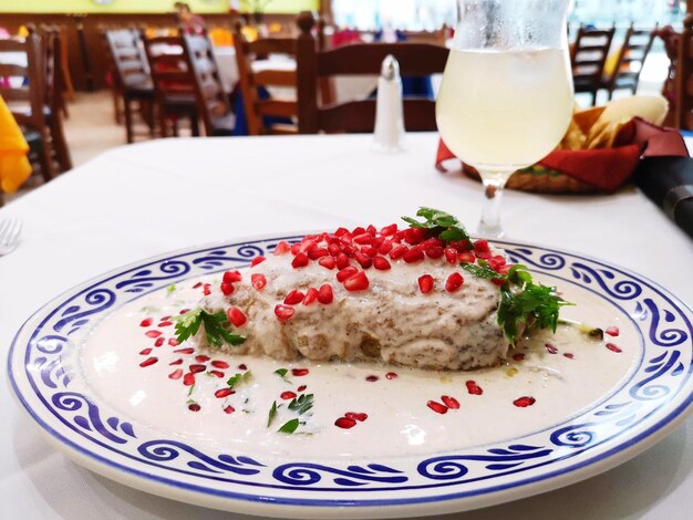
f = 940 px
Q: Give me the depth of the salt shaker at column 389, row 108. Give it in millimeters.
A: Its depth is about 1002 millimeters.
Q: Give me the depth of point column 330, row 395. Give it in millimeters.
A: Its depth is about 578 millimeters.
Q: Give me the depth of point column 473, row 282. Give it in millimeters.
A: Its depth is about 609 millimeters.
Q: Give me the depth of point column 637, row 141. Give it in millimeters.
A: Its depth is about 857 millimeters.
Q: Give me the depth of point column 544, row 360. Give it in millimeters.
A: Its depth is about 597 millimeters.
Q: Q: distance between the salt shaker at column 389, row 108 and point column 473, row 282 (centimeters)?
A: Estimated: 43.2 centimeters.
